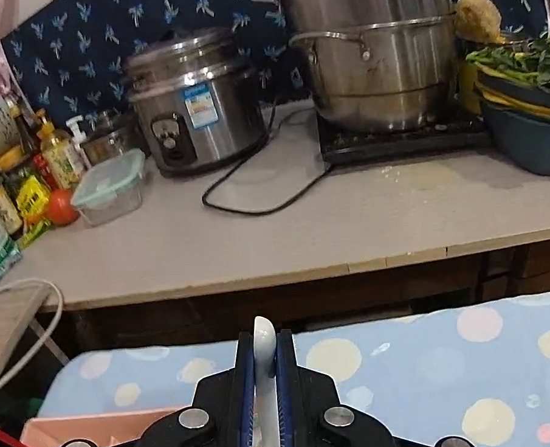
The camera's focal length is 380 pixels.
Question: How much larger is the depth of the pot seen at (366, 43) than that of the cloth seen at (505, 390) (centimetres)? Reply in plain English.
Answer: The depth gap between the cloth seen at (505, 390) and the farther pot seen at (366, 43) is 20.9 centimeters.

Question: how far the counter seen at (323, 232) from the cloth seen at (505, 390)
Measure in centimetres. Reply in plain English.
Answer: Straight-line distance, the counter seen at (323, 232) to the cloth seen at (505, 390): 28.6 centimeters.

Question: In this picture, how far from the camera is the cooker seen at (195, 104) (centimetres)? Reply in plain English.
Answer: The image puts the cooker seen at (195, 104) at a depth of 62.8 centimeters.

